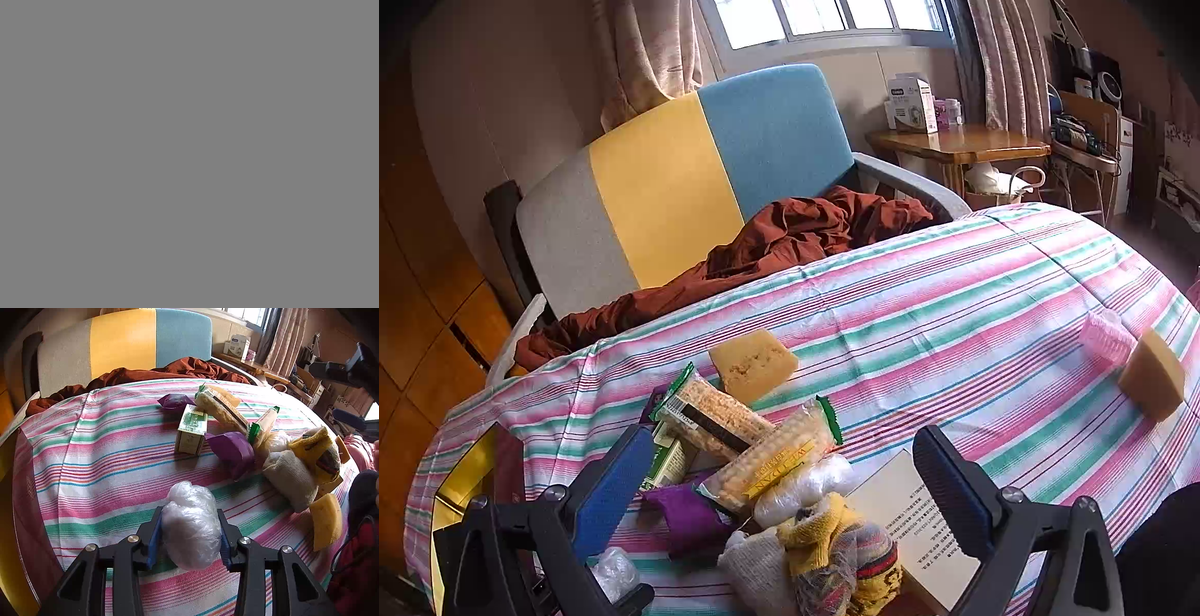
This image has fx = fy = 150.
depth of the green-white box @ [191, 428]:
149 millimetres.
the crumpled plastic bag @ [191, 526] ↔ the green-white box @ [191, 428] distance:
103 millimetres.
closer one (the striped bed cover @ [99, 454], the crumpled plastic bag @ [191, 526]):
The crumpled plastic bag.
the spot at [196, 590] distance from viewpoint:
84 millimetres.
